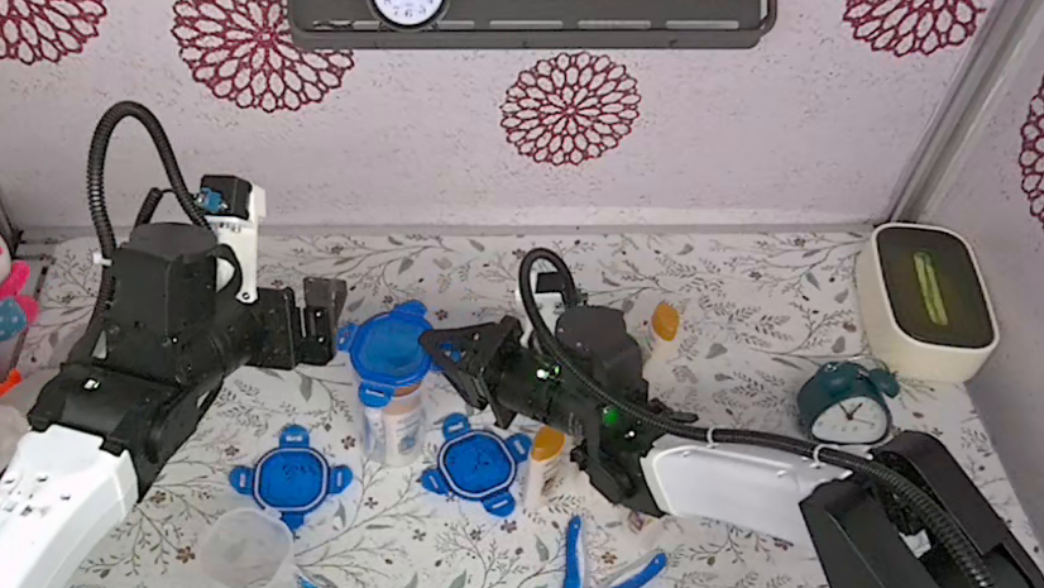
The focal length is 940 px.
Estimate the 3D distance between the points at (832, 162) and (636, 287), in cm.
31.2
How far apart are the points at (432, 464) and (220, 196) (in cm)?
44.4
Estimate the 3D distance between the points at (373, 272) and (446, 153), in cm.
17.9
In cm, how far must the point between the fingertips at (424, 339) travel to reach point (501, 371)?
10.6
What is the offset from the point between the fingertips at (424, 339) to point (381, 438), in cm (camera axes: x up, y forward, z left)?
-10.3, 6.9, 4.3
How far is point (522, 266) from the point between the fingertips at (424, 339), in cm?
15.3
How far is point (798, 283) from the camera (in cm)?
118.9
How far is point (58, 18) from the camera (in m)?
1.04
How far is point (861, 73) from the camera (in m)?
1.11
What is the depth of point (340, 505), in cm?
98.8
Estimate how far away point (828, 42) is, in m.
1.08
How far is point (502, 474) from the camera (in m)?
1.00
